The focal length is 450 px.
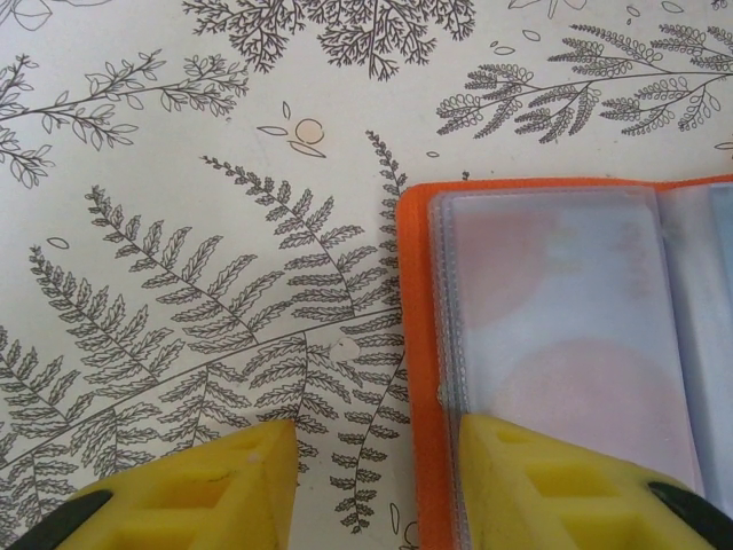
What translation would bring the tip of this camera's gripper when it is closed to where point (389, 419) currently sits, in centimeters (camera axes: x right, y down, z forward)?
(0.3, 0.1, 1.6)

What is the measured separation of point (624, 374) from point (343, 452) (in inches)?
2.72

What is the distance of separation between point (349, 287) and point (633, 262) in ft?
0.233

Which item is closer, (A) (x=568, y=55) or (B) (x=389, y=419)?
(B) (x=389, y=419)

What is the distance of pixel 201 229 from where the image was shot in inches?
4.41

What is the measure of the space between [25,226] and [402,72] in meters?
0.105

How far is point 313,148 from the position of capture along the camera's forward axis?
0.388 feet

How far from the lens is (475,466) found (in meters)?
0.079

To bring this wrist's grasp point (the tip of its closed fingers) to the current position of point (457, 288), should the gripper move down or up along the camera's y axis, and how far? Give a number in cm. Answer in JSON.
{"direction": "up", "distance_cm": 3.2}

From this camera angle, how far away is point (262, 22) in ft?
0.401

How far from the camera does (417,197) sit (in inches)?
4.37

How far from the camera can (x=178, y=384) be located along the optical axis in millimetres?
106

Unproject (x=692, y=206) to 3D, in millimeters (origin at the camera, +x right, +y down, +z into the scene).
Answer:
(84, -18, 115)

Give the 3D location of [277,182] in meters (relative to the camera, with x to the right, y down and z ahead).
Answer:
(-0.024, -0.024, 0.116)

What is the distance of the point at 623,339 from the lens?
10.5 cm

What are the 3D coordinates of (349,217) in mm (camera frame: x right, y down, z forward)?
(-5, -15, 116)

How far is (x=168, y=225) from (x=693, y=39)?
163 millimetres

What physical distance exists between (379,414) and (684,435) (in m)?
0.072

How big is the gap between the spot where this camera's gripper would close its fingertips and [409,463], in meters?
0.020

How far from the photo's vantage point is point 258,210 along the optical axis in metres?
0.114

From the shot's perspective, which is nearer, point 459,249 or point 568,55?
point 459,249

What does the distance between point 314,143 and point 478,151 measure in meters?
0.045

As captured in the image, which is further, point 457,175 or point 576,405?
point 457,175

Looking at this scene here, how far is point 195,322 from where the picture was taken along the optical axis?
10.9 cm

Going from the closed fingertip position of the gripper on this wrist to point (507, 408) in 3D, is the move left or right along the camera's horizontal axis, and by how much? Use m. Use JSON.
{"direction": "right", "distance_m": 0.029}
